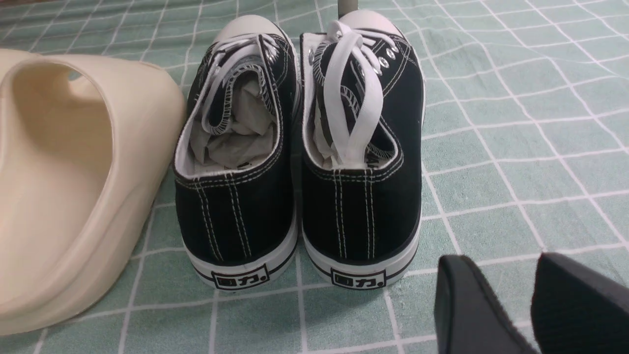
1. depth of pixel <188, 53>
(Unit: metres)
0.465
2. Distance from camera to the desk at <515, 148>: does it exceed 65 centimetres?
No.
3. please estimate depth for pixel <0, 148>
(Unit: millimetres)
293
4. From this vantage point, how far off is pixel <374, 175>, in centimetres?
21.0
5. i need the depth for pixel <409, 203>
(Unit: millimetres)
227
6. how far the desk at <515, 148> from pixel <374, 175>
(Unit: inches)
6.5
